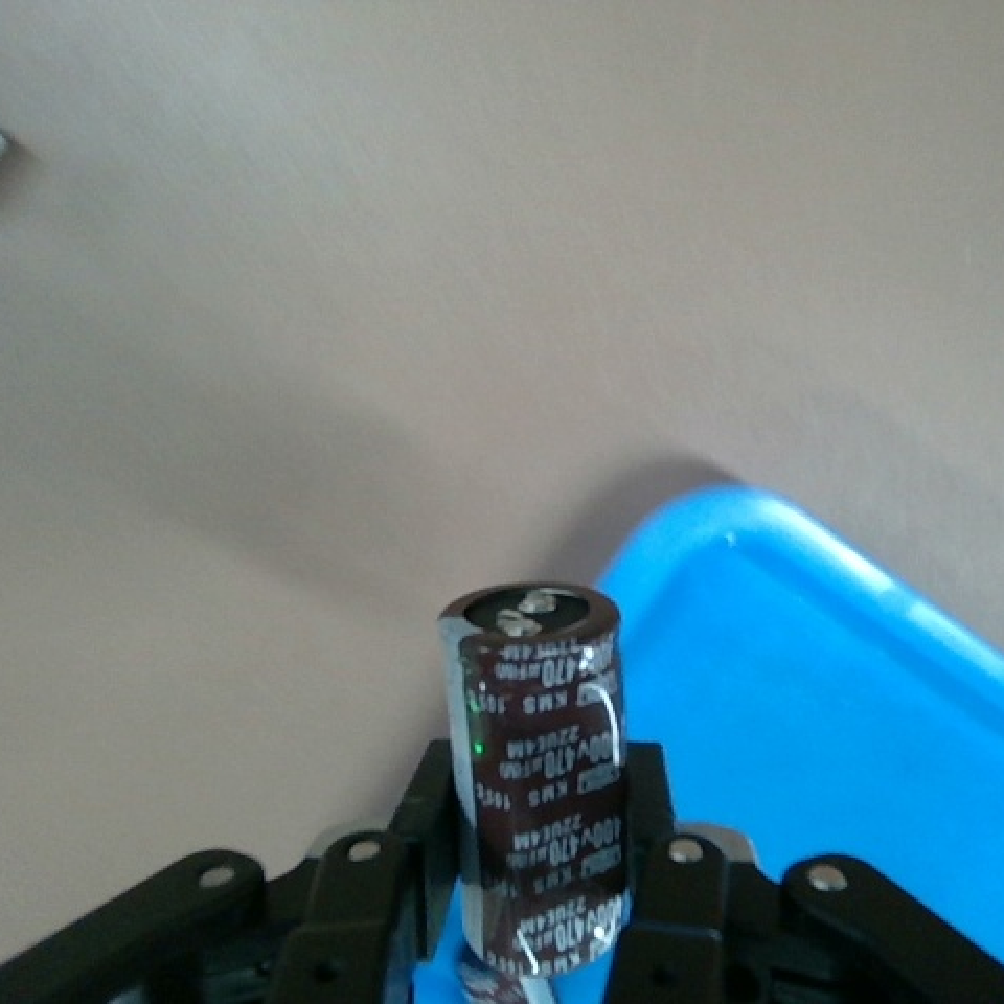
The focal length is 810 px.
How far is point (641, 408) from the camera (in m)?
0.263
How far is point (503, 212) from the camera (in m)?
0.248
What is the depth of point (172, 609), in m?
0.265
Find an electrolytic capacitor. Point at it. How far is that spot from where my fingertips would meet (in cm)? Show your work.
Where the fingertips would meet: at (543, 817), depth ≈ 16.4 cm
Electrolytic capacitor: at (538, 774), depth ≈ 12.6 cm
Forward = object depth - fingertip depth = 12.6 - 16.4 = -3.8 cm
Right of the fingertips ≈ 0.2 cm
Down from the fingertips ≈ -2.1 cm
Straight-line distance = √(forward² + right² + down²) = √((-3.8)² + 0.2² + (-2.1)²) = 4.3 cm
